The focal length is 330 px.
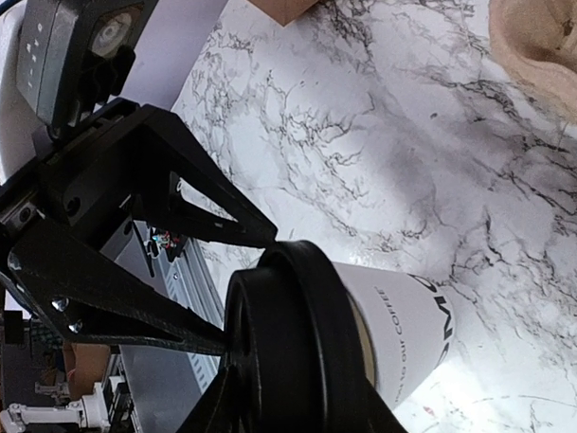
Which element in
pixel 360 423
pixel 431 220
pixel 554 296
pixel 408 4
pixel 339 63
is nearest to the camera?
pixel 360 423

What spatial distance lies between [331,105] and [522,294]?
0.20 m

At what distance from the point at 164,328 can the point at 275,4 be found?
0.31 meters

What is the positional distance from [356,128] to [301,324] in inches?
7.88

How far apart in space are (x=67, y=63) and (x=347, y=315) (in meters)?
0.09

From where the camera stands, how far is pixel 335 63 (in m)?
0.27

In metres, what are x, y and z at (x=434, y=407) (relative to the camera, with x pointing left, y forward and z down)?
(-0.091, 0.167, 0.119)

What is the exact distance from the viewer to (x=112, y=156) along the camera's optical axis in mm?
120

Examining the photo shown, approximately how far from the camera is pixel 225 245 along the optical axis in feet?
1.18

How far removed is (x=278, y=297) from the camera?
78 mm

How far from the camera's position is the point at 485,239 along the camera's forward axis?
16.3 cm

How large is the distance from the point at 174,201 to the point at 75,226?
0.181ft

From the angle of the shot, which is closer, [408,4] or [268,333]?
[268,333]

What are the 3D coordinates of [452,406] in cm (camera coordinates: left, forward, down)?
(-9.9, 15.8, 11.5)

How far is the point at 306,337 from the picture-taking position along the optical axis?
70 millimetres

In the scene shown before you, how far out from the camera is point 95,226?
137 millimetres

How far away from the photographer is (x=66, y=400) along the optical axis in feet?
6.83

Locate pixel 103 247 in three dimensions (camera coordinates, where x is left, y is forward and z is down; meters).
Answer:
(0.089, 0.140, 0.015)

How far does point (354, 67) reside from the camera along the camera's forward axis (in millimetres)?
250

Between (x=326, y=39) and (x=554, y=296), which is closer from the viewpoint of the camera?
(x=554, y=296)

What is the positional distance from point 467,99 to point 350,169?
0.334 ft

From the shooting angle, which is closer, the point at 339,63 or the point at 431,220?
the point at 431,220

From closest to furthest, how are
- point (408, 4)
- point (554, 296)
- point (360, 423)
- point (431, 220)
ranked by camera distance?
point (360, 423)
point (554, 296)
point (431, 220)
point (408, 4)
